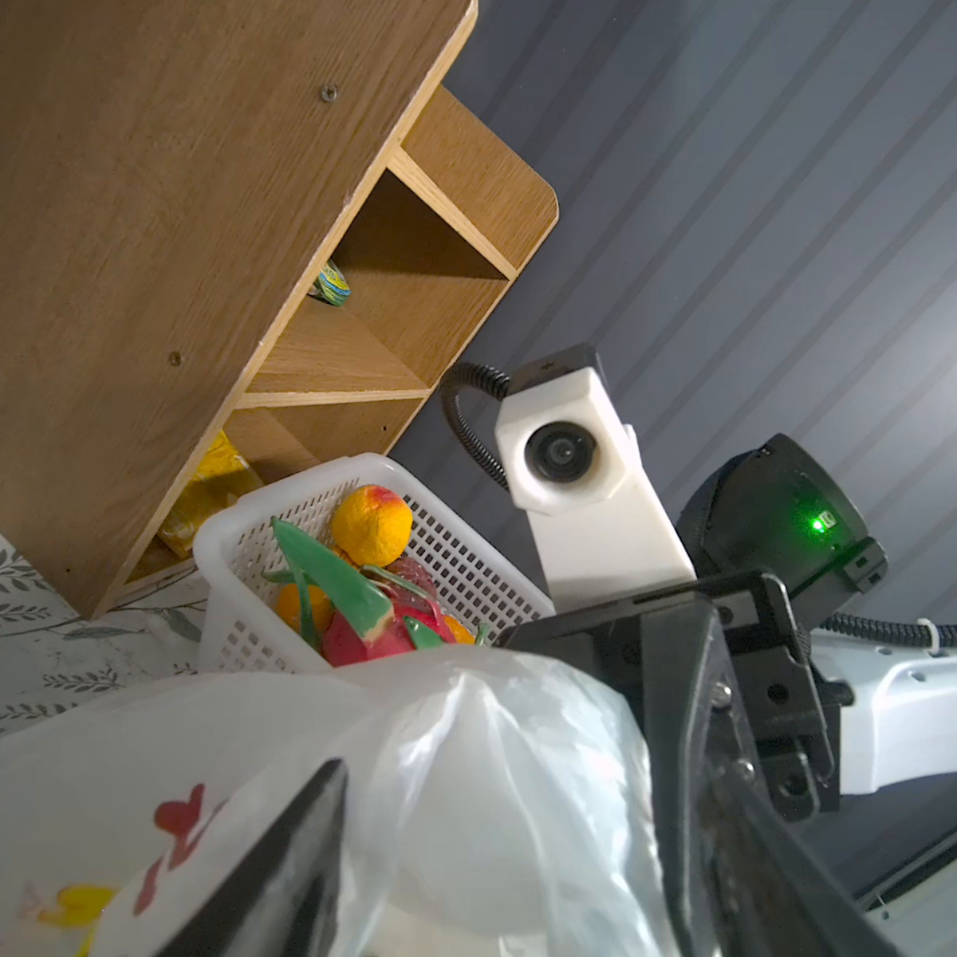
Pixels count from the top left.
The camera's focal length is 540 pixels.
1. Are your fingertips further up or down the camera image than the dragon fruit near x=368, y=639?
In the camera image, the fingertips appear further down.
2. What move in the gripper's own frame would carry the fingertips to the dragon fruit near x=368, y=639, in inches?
Using the gripper's own axes, the move from the fingertips to the dragon fruit near x=368, y=639 is 3.9in to the left, 6.5in down and 8.6in forward.
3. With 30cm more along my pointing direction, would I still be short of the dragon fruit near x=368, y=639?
No.
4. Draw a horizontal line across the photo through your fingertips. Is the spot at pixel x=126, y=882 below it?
Yes.
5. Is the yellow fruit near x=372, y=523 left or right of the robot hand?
Left, as far as I can tell.
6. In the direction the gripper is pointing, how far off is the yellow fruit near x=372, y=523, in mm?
About 327mm, forward only.
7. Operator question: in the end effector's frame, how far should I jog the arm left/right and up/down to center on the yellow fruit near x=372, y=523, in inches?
The in-plane displacement from the gripper axis to the yellow fruit near x=372, y=523 amounts to 4.7in to the left and 5.7in down.
